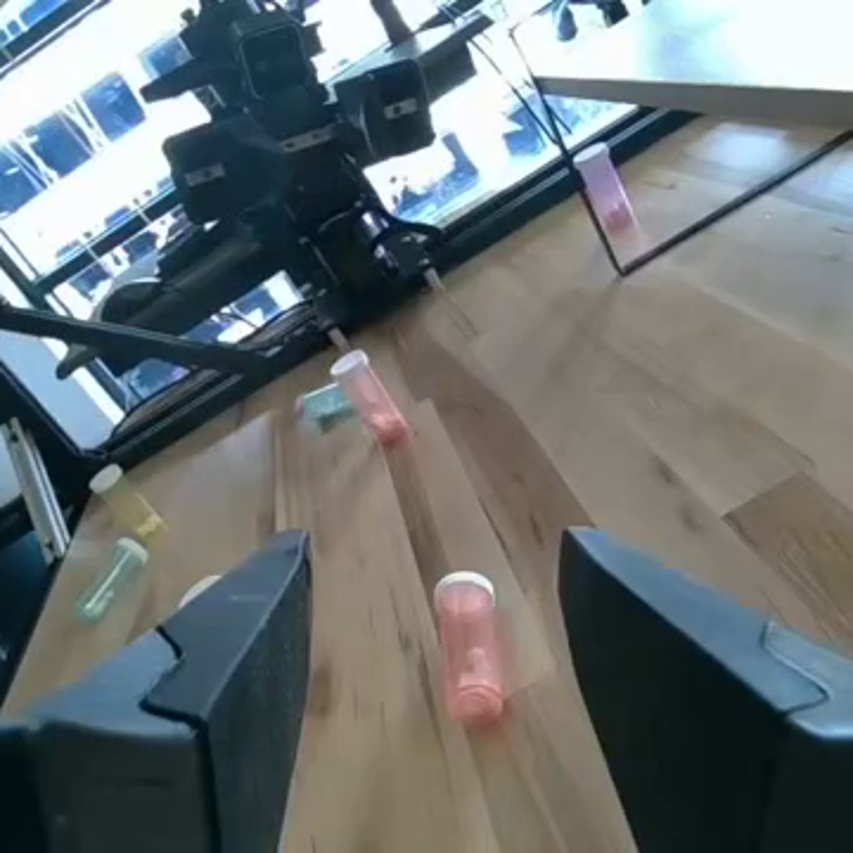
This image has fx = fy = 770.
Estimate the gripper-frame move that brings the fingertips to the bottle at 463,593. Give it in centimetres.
In gripper coordinates, the offset from the fingertips to the bottle at 463,593 is 2.7 cm right, 13.2 cm down and 19.4 cm forward.

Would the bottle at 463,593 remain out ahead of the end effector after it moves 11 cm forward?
yes

